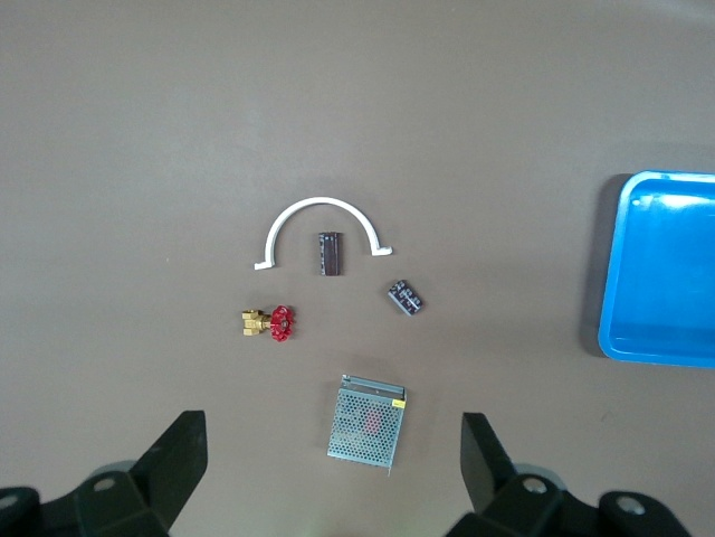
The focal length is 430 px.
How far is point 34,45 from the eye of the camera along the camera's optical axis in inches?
24.66

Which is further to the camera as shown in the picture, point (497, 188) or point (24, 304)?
point (24, 304)

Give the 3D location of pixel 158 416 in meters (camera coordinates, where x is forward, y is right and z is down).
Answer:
(0.699, -0.330, 0.233)

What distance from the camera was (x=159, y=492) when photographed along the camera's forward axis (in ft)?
0.385

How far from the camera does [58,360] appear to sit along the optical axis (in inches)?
27.38

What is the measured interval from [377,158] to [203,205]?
26.6 centimetres

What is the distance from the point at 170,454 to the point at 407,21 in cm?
62.5

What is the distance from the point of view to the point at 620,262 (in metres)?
0.588

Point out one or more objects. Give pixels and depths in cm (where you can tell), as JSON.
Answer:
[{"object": "white curved bracket", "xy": [323, 201], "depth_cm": 61.6}, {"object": "mesh-covered box", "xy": [368, 420]}, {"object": "capacitor", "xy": [404, 298], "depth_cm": 62.0}]

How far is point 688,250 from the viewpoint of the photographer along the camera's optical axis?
1.996 ft

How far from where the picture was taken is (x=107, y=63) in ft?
2.045

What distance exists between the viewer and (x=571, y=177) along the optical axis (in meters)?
0.607

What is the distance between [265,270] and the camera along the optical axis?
25.72 inches

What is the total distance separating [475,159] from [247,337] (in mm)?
430

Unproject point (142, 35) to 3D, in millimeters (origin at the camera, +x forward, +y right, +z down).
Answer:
(615, -313, -341)

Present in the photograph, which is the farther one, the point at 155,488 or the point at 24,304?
the point at 24,304

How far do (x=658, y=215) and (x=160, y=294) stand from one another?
0.742 meters

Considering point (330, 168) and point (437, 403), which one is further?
point (437, 403)
